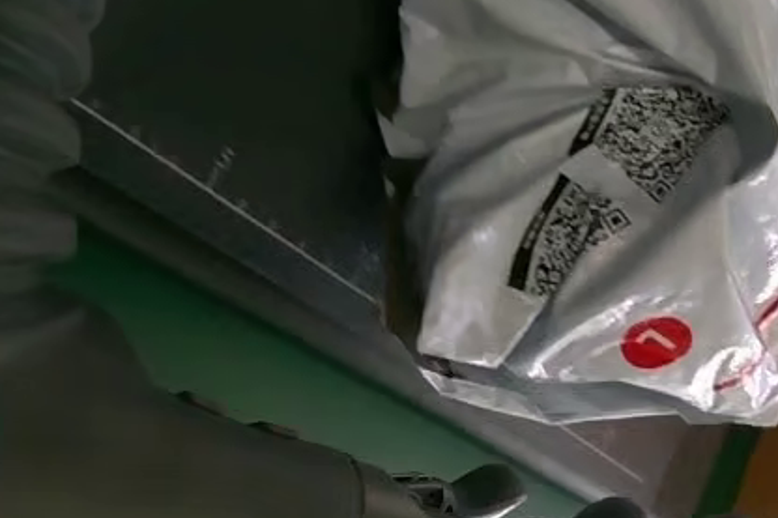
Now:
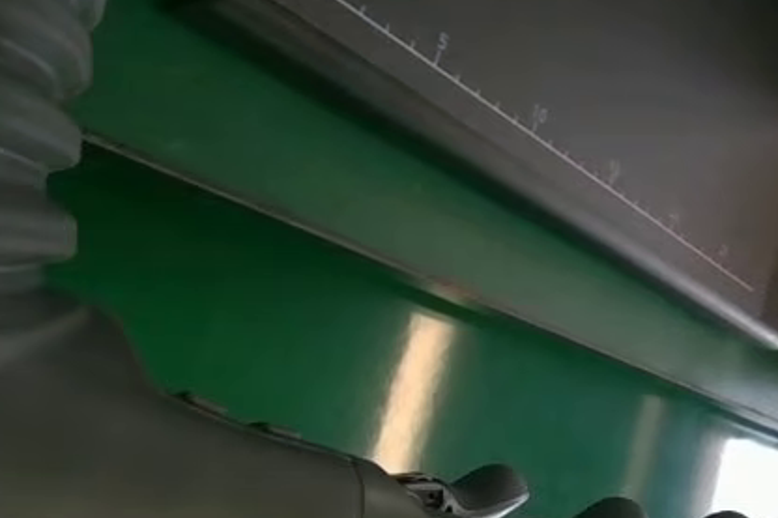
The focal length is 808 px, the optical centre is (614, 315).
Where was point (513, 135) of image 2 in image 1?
[320, 286]
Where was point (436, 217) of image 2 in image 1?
[212, 373]
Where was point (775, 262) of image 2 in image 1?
[677, 448]
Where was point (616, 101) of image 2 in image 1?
hidden
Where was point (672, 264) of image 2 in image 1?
[539, 449]
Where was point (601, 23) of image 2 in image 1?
hidden
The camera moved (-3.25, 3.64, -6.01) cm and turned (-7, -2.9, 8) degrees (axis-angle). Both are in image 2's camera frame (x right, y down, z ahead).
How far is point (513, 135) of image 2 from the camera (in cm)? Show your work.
Same point in image 1: (320, 286)
Lens distortion: small
Without the rotation = (320, 286) rotated by (7, 2.9, -8) degrees = (355, 226)
Disparity in x = 355 - 513 = -158 px
Pixels from centre = 355 - 614 = -259 px
Depth = (focal length * move right - pixels from centre * move ahead) / disparity = (808 * (-3.25) - (-259) * (-6.01)) / (-158) = (-2626 - 1556.59) / (-158) = -4182.59 / (-158) = 26.5 cm
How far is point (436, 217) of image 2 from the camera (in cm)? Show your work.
Same point in image 1: (212, 373)
Lens distortion: small
Without the rotation = (212, 373) rotated by (7, 2.9, -8) degrees = (268, 325)
Disparity in x = 268 - 436 = -168 px
Pixels from centre = 268 - 614 = -346 px
Depth = (focal length * move right - pixels from centre * move ahead) / disparity = (808 * (-3.25) - (-346) * (-6.01)) / (-168) = (-2626 - 2079.46) / (-168) = -4705.46 / (-168) = 28.0 cm
